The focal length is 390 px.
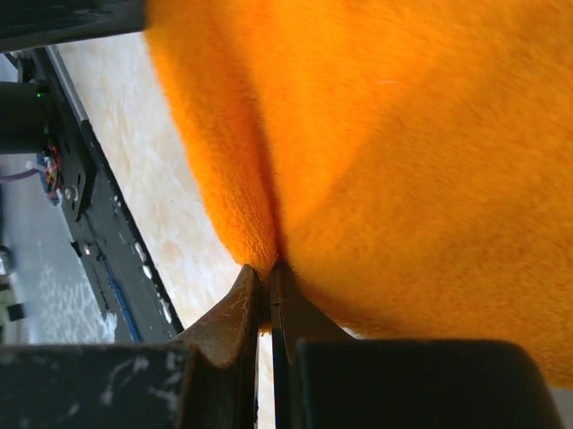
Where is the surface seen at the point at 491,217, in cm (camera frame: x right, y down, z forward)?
(5.0, 0.1, 9.6)

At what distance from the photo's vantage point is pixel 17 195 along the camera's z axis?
54.8 centimetres

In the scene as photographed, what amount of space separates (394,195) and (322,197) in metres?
0.027

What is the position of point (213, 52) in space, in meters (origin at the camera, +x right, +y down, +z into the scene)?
(-0.025, -0.056, 0.132)

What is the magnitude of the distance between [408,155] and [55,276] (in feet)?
1.535

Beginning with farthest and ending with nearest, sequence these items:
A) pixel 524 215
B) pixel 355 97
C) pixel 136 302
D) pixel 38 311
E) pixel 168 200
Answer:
pixel 38 311 > pixel 136 302 > pixel 168 200 > pixel 355 97 > pixel 524 215

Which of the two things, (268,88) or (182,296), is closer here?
(268,88)

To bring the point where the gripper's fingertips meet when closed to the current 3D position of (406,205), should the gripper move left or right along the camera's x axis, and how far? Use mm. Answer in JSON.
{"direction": "right", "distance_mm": 40}

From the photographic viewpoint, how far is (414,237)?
0.364 feet

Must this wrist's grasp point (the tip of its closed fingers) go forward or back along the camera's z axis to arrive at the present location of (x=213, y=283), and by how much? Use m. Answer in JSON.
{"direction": "forward", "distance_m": 0.058}

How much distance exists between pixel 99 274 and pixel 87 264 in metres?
0.029

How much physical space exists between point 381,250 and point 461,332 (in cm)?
3.1

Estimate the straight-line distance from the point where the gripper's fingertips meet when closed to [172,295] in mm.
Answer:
122

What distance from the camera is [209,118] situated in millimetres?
133

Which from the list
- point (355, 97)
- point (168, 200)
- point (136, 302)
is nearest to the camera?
point (355, 97)

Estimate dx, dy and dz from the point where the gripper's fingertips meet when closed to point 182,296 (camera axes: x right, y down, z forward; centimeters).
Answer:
(-5.8, 2.9, 8.8)

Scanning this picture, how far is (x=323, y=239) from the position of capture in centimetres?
13.5

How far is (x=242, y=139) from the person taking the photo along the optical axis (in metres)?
0.138

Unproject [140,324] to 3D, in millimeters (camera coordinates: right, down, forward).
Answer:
(-110, 83, 288)

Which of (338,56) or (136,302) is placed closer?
(338,56)

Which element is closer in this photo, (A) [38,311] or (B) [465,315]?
(B) [465,315]

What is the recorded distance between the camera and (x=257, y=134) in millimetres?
140

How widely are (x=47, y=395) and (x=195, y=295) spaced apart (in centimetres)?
19.9

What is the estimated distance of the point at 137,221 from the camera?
26.8cm

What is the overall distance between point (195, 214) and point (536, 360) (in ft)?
0.534

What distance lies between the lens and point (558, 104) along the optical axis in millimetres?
82

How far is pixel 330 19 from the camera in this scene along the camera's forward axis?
11.7cm
